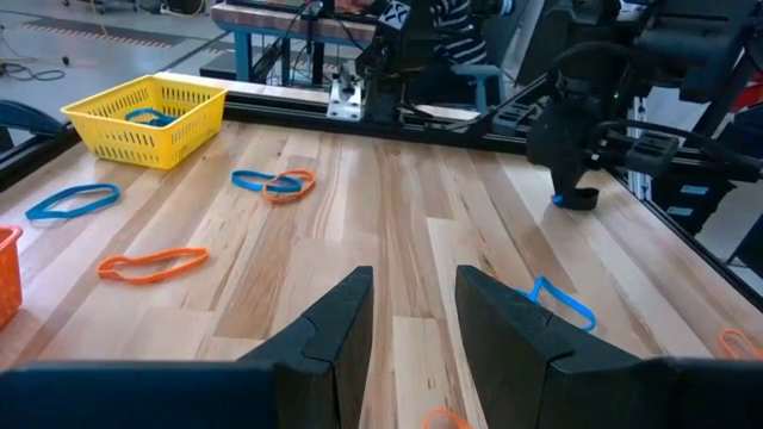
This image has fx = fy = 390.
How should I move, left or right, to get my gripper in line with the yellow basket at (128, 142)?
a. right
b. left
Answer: b
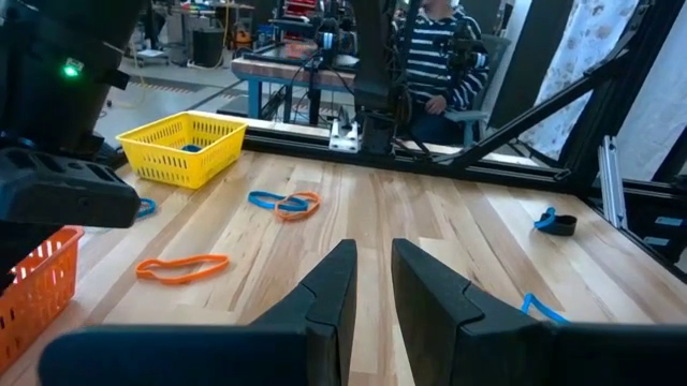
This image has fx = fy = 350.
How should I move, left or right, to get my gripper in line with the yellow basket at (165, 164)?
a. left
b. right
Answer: a
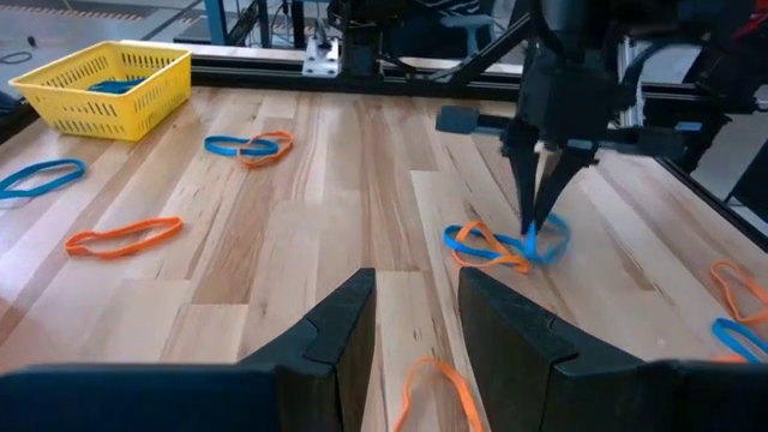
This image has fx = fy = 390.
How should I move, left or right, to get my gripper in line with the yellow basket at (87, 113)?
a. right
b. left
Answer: b
